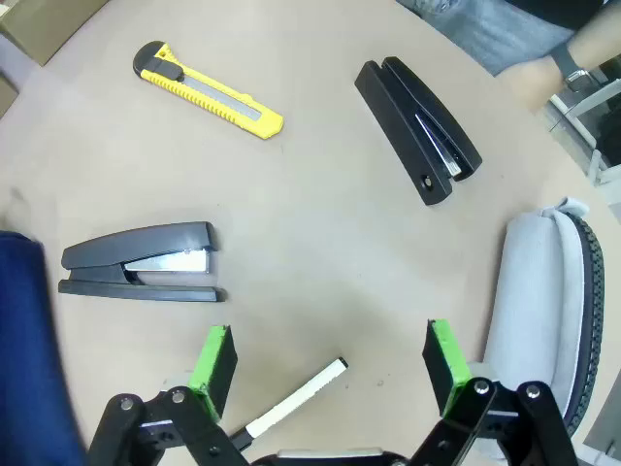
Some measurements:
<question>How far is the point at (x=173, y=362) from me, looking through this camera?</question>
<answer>23.2 cm</answer>
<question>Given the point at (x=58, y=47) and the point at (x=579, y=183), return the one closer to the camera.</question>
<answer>the point at (x=58, y=47)</answer>
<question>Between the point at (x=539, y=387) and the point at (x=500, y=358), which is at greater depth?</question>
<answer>the point at (x=500, y=358)</answer>
